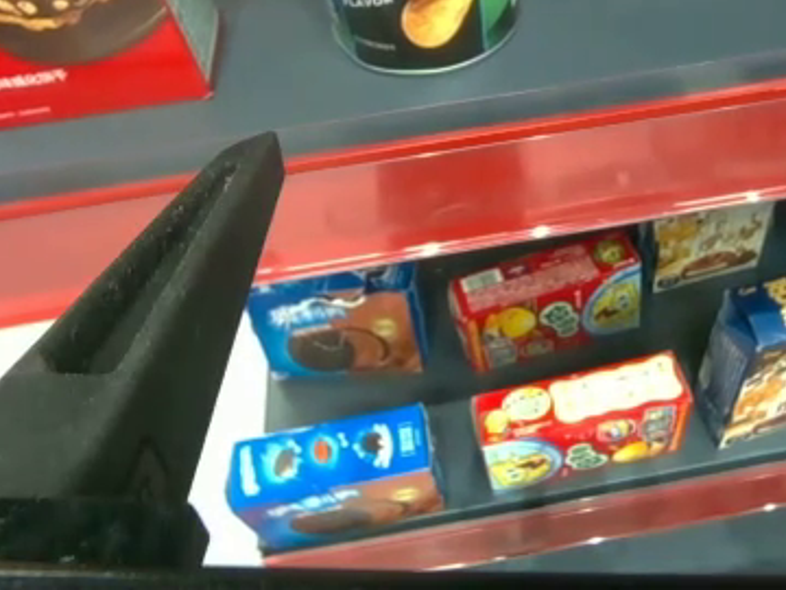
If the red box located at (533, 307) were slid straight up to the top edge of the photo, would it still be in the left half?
No
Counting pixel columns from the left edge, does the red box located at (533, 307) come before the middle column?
No
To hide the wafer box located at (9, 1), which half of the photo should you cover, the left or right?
Left
